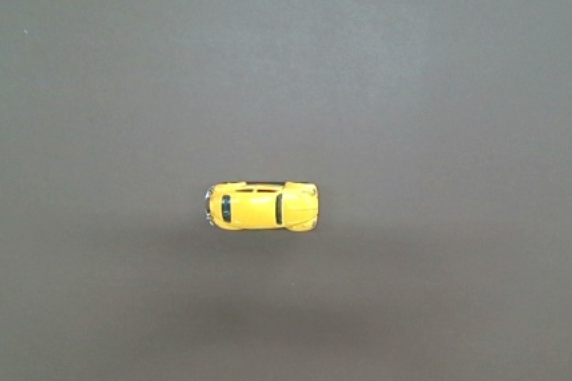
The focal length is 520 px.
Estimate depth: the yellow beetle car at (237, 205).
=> About 19.1 inches from the camera.
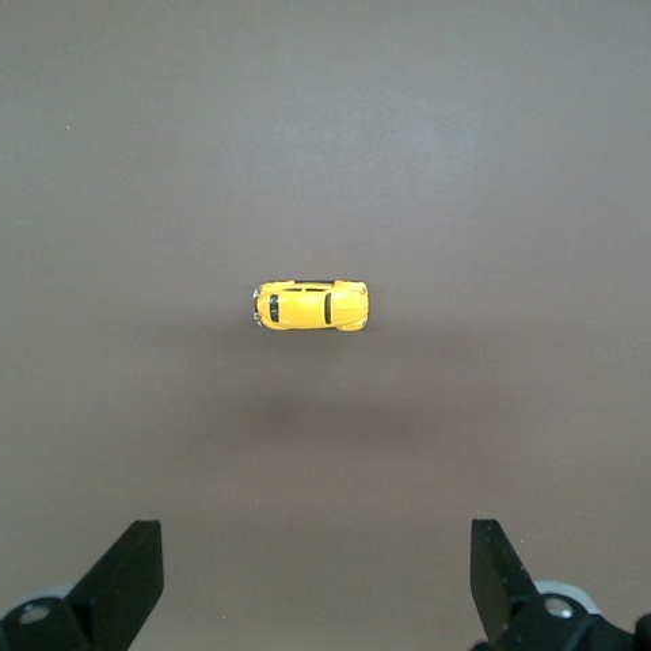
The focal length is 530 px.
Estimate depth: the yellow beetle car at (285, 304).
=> About 18.9 inches from the camera.
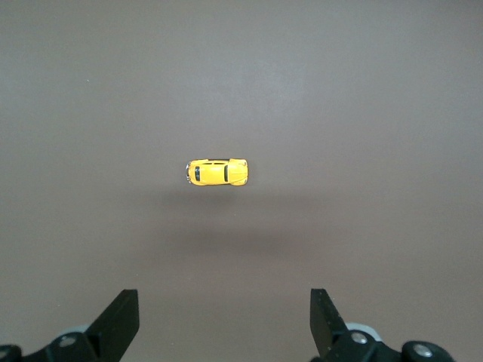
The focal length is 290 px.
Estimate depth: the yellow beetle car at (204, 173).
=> About 19.9 inches from the camera.
